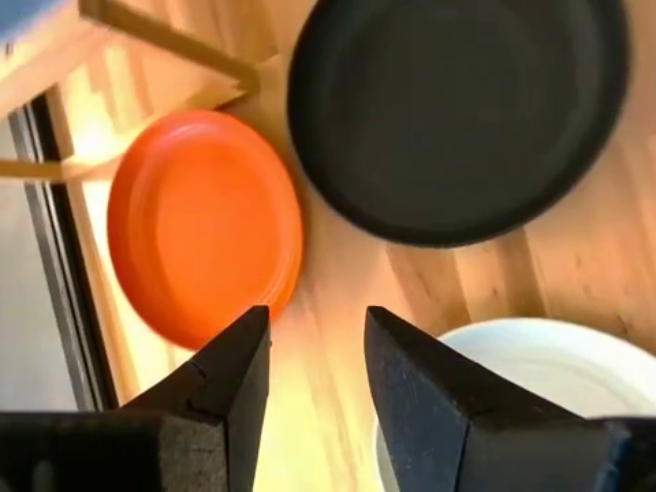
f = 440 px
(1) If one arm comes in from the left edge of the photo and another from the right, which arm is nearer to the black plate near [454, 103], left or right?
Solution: right
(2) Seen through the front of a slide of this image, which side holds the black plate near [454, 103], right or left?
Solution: right
